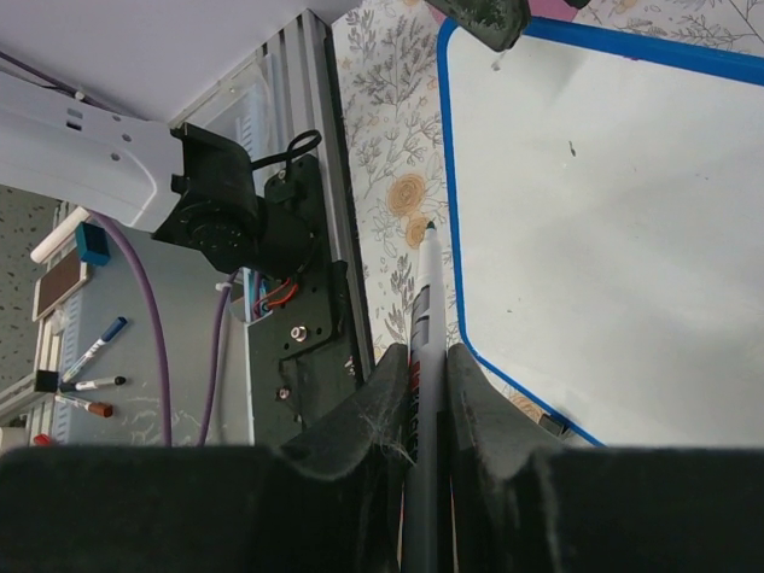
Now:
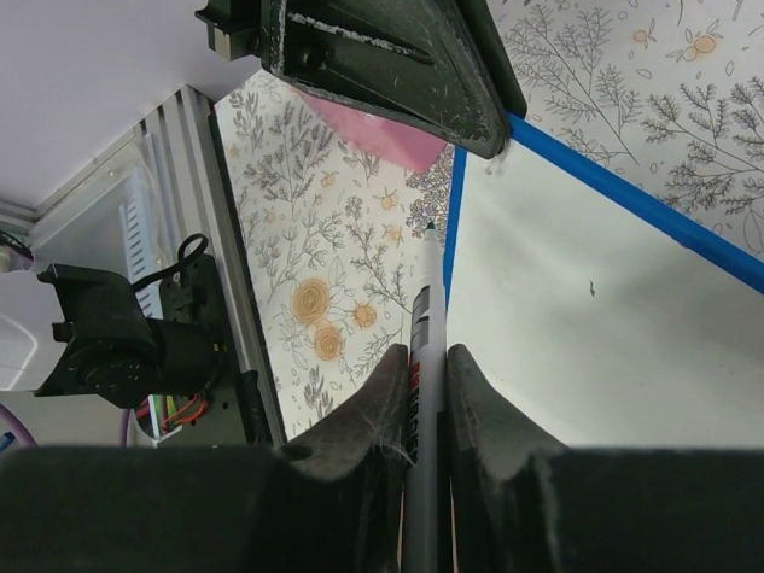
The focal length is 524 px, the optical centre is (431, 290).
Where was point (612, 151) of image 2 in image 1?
[737, 34]
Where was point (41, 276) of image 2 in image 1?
[173, 131]
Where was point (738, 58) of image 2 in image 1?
out of view
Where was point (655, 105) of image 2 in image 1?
out of view
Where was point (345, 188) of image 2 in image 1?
hidden
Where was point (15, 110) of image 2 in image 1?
[159, 23]
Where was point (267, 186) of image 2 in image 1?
[374, 93]
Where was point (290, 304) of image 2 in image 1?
[385, 198]
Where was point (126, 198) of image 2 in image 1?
[242, 112]
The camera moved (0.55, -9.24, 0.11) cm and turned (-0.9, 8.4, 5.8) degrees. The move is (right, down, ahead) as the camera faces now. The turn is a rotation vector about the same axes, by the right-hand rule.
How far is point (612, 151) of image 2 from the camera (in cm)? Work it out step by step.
Match in image 1: (737, 34)
Lens distortion: small
Without the rotation = (737, 34) rotated by (0.9, -8.4, -5.8) degrees = (618, 17)
Disparity in y = 17 - 151 = -134 px
Pixels from centre = 17 - 290 = -273 px
Depth = (focal length × move down - pixels from centre × move ahead) / disparity = (524 × (-9.24) - (-273) × 0.11) / (-134) = (-4841.76 - (-30.03)) / (-134) = -4811.73 / (-134) = 35.9 cm
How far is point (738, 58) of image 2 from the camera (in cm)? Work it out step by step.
Match in image 1: out of view, so can't triangulate
Depth ≈ 32.6 cm
